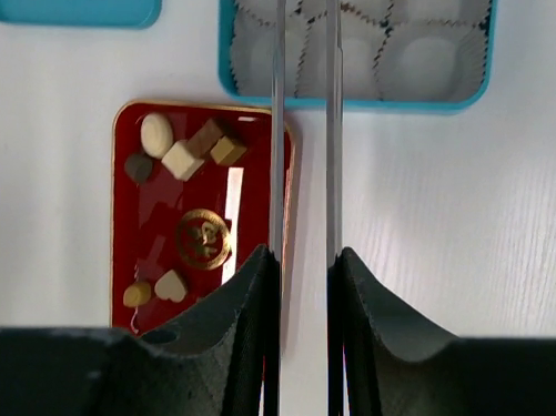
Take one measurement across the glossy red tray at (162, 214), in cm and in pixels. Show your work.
Real span: about 14.3 cm
Edges: (113, 217), (268, 218)
Span in the image = sqrt((268 - 113)^2 + (218 - 217)^2) = 155 px
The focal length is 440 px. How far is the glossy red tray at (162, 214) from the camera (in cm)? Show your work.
Depth = focal length * real span / span in the image = 440 * 14.3 / 155 = 40.6 cm
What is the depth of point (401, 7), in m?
0.315
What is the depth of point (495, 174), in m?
0.322
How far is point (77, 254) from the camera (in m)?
0.426
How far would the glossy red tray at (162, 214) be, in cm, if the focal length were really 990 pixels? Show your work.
Depth = focal length * real span / span in the image = 990 * 14.3 / 155 = 91.3 cm
